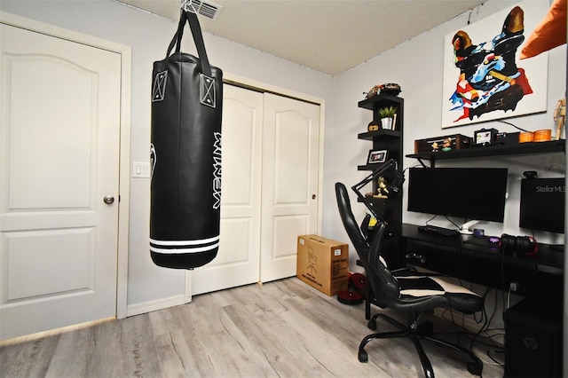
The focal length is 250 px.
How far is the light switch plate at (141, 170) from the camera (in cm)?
211.5
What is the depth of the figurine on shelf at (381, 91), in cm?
238.9
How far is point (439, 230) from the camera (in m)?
1.957
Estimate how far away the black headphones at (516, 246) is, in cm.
146.1
